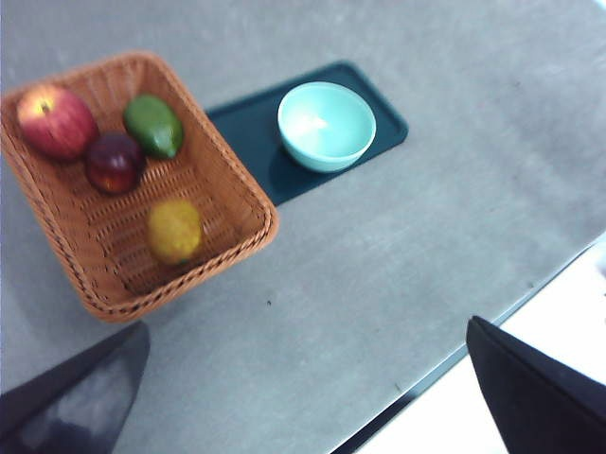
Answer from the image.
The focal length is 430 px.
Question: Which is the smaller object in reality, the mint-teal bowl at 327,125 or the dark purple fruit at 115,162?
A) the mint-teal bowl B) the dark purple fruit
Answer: B) the dark purple fruit

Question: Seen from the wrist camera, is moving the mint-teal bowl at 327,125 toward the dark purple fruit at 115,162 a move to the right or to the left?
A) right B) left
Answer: B) left

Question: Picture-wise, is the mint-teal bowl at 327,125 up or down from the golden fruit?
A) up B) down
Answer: A) up

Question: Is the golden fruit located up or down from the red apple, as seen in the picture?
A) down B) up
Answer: A) down

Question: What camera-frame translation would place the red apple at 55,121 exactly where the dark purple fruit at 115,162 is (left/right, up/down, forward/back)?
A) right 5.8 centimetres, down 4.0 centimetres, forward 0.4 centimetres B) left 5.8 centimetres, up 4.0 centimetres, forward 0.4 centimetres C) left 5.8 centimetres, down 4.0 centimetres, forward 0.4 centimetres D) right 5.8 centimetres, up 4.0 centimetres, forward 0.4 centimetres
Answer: A) right 5.8 centimetres, down 4.0 centimetres, forward 0.4 centimetres

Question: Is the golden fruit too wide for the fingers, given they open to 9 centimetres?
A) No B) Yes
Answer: A) No

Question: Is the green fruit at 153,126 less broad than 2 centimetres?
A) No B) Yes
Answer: A) No

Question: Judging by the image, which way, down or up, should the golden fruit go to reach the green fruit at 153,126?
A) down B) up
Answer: B) up

